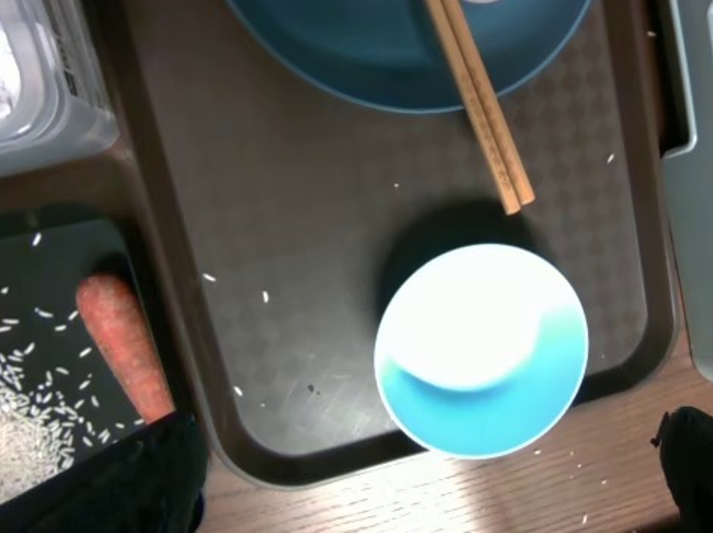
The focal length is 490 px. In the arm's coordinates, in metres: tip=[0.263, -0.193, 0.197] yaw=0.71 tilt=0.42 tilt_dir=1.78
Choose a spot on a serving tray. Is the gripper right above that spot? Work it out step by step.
Serving tray: at (320, 262)
Where the gripper would land: (356, 288)
Gap right in the picture ≈ -0.022 m
Gap up in the picture ≈ 0.016 m
Picture right, in the arm's axes = (cos(yaw), sin(yaw)) = (cos(0.71), sin(0.71)) = (0.758, 0.652)
Picture up, in the arm's axes = (-sin(yaw), cos(yaw)) = (-0.652, 0.758)
Move = gap right · picture right + gap up · picture up = -0.022 · (0.758, 0.652) + 0.016 · (-0.652, 0.758) = (-0.027, -0.002) m
Goal = tip + move = (0.263, -0.193) + (-0.027, -0.002) = (0.236, -0.195) m
Length of the move = √((-0.027)² + (-0.002)²) = 0.027 m
Lined up (within 0.02 m)? 0.027 ≥ 0.02, so no
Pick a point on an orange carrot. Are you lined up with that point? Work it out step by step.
Orange carrot: at (122, 345)
Where the gripper would land: (356, 288)
Gap right in the picture ≈ -0.122 m
Gap up in the picture ≈ -0.023 m
Picture right, in the arm's axes = (cos(yaw), sin(yaw)) = (cos(0.71), sin(0.71)) = (0.758, 0.652)
Picture up, in the arm's axes = (-sin(yaw), cos(yaw)) = (-0.652, 0.758)
Move = gap right · picture right + gap up · picture up = -0.122 · (0.758, 0.652) + (-0.023) · (-0.652, 0.758) = (-0.077, -0.097) m
Goal = tip + move = (0.263, -0.193) + (-0.077, -0.097) = (0.186, -0.290) m
Length of the move = √((-0.077)² + (-0.097)²) = 0.124 m
Lined up (within 0.02 m)? 0.124 ≥ 0.02, so no
